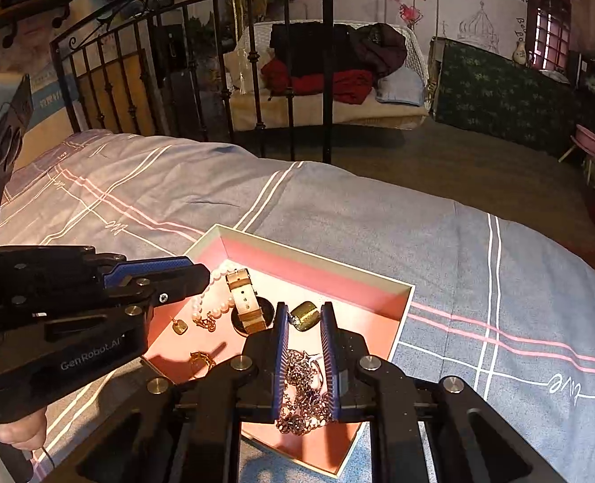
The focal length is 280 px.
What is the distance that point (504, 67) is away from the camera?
4.490 feet

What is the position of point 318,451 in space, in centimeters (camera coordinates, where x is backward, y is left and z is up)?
(-15.5, -1.5, -15.1)

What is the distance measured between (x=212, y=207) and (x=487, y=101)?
91.80 inches

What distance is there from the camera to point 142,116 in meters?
0.921

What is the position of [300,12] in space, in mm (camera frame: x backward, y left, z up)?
(-1784, -20, 2010)

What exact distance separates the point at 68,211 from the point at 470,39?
2907mm

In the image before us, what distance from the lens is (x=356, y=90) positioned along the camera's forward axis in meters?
1.197

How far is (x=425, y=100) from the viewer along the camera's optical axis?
3.779ft

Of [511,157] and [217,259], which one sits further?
[511,157]

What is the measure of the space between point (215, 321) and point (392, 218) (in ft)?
0.785

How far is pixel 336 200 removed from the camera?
0.360m

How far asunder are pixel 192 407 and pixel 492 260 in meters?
0.331

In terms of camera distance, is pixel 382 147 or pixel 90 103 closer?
pixel 90 103

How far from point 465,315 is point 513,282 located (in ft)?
0.292

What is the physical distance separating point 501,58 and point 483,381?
241.4 cm

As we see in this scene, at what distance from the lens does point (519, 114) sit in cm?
156.0

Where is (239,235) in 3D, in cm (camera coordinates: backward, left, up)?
(-26.4, 5.6, 0.5)

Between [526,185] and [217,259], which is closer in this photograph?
[217,259]

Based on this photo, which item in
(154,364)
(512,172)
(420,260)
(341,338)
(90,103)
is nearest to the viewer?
(341,338)

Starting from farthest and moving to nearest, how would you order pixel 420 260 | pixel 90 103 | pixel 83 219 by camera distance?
pixel 90 103 > pixel 83 219 > pixel 420 260

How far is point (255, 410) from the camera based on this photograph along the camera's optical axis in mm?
63

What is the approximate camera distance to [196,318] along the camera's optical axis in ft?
0.804

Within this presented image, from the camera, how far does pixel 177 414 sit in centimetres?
6.2
